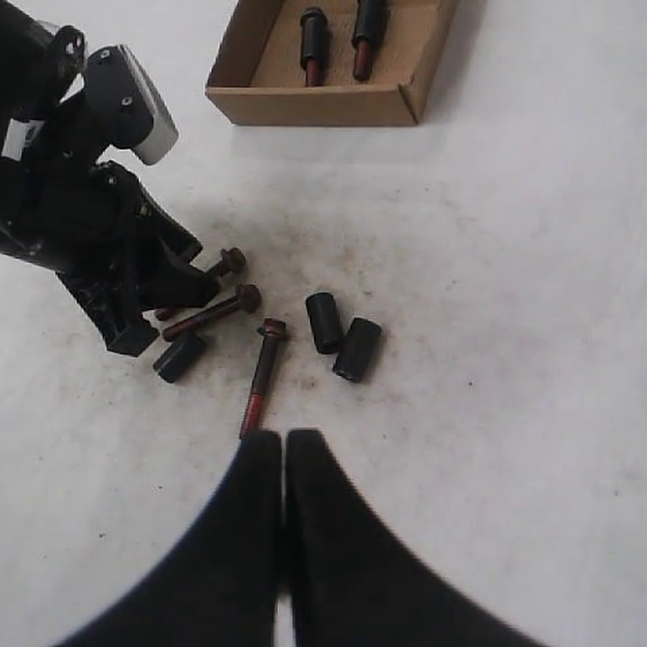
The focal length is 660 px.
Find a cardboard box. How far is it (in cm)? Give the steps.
Position in the image: (262, 68)
Edges: (216, 63), (437, 63)
Apparent size = 437 - 216 = 221 px
Actual size ≈ 16.2 cm
Depth = focal length * actual size / apparent size = 660 * 16.2 / 221 = 48.4 cm
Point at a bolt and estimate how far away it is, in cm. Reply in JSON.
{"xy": [247, 299], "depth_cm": 42.0}
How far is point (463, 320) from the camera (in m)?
0.37
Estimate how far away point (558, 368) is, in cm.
33.4
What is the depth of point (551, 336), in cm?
34.2
